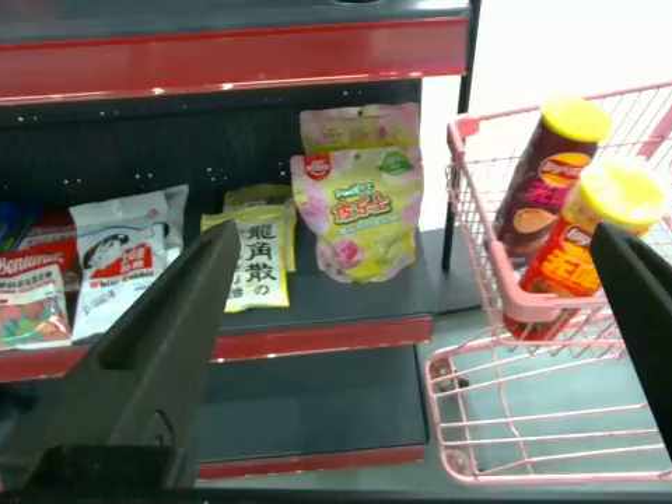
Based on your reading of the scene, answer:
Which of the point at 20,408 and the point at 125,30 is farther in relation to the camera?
the point at 20,408

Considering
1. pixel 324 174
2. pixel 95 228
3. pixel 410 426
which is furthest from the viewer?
pixel 410 426

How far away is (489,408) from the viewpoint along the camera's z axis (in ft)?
3.474

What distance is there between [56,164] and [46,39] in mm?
517

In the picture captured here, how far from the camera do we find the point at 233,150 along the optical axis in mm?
779

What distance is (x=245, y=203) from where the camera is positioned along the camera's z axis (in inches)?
31.41

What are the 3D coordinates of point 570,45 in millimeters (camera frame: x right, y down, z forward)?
(1210, -1069, 2256)

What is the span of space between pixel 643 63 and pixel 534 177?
7.406 ft

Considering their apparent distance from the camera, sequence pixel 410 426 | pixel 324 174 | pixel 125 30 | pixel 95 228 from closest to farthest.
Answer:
pixel 125 30 → pixel 324 174 → pixel 95 228 → pixel 410 426

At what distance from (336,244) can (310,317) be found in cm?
11.3

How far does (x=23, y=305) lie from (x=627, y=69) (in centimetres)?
251.8

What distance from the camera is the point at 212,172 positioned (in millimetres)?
814

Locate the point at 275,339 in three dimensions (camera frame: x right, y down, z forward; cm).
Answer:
(-8.6, 12.5, 66.5)

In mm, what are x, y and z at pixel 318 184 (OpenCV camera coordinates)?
(-22, -88, 600)

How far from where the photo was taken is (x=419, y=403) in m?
0.956

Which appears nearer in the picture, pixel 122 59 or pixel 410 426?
pixel 122 59

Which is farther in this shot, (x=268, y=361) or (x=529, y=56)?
(x=529, y=56)

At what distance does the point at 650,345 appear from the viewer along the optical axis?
0.088m

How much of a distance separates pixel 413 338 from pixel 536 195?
0.284 meters

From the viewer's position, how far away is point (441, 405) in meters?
1.043

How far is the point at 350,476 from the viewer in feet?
3.177

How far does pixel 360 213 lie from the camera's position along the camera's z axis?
61.3cm

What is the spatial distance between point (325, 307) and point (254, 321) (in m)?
0.103
